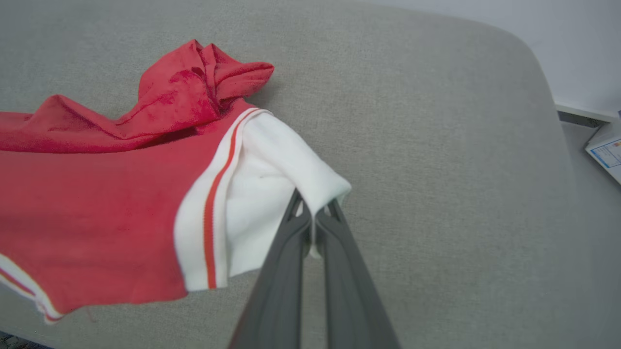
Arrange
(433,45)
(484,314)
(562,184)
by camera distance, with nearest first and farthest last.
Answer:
(484,314) < (562,184) < (433,45)

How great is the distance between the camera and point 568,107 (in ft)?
2.03

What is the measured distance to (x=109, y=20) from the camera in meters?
0.32

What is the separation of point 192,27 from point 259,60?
114 millimetres

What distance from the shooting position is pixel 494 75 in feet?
1.01

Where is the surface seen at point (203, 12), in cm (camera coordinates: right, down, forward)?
(-14.9, -22.5, 32.6)

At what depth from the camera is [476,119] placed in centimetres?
27.6

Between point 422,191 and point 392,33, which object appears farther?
point 392,33

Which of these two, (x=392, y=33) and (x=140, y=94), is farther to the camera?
(x=392, y=33)

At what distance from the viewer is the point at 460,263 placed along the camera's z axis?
220mm

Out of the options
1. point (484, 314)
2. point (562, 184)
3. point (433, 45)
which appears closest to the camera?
point (484, 314)

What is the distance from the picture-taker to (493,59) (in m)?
0.32

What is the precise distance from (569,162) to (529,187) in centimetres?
8.2

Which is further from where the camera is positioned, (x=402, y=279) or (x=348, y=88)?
(x=348, y=88)

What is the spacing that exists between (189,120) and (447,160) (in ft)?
0.86

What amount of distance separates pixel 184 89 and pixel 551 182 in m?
0.40

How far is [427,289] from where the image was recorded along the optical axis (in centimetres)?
21.3

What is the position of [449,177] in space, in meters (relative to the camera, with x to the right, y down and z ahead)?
(0.148, 0.006, 0.247)

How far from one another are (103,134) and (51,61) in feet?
0.67

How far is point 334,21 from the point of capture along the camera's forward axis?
33.1cm

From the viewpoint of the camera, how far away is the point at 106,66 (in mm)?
283

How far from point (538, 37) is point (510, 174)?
472 millimetres

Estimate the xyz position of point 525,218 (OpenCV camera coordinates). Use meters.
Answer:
(0.225, 0.049, 0.237)
